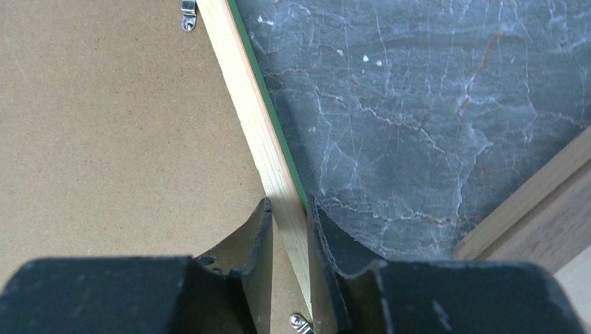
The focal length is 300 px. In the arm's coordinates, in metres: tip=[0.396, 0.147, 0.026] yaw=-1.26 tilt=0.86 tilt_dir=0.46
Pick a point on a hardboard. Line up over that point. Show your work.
Hardboard: pixel (132, 181)
Where the gripper would land: (291, 202)
Error right in the picture ~ -0.088 m
Error up in the picture ~ 0.010 m
Picture right, in the arm's axes = (cos(yaw), sin(yaw)) = (cos(-1.26), sin(-1.26)) = (0.306, -0.952)
Picture up, in the arm's axes = (-sin(yaw), cos(yaw)) = (0.952, 0.306)
Move = error right * picture right + error up * picture up = -0.088 * (0.306, -0.952) + 0.010 * (0.952, 0.306) = (-0.017, 0.087) m
New position = tip + move = (0.396, 0.147) + (-0.017, 0.087) = (0.379, 0.234) m
Distance to move = sqrt((-0.017)**2 + 0.087**2) = 0.089 m
Lined up already (within 0.02 m)? 0.089 >= 0.02, so no
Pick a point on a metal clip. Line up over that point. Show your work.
Metal clip: pixel (187, 24)
Where the gripper would land: (291, 202)
Error right in the picture ~ -0.054 m
Error up in the picture ~ 0.092 m
Picture right, in the arm's axes = (cos(yaw), sin(yaw)) = (cos(-1.26), sin(-1.26)) = (0.306, -0.952)
Picture up, in the arm's axes = (-sin(yaw), cos(yaw)) = (0.952, 0.306)
Move = error right * picture right + error up * picture up = -0.054 * (0.306, -0.952) + 0.092 * (0.952, 0.306) = (0.071, 0.080) m
New position = tip + move = (0.396, 0.147) + (0.071, 0.080) = (0.467, 0.227) m
Distance to move = sqrt(0.071**2 + 0.080**2) = 0.107 m
Lined up already (within 0.02 m)? 0.107 >= 0.02, so no
